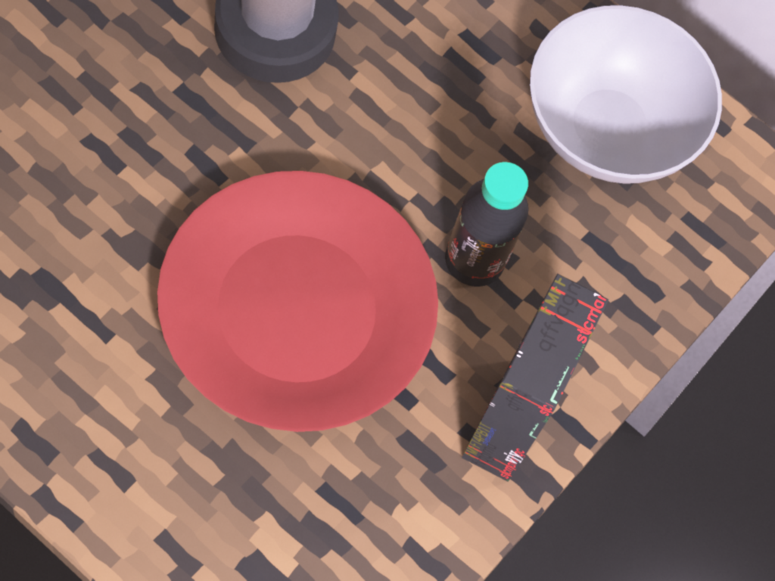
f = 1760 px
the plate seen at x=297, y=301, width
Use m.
0.20

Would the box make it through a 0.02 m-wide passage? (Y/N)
N

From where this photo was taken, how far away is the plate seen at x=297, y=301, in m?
1.30

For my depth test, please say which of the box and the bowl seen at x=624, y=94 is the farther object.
bowl

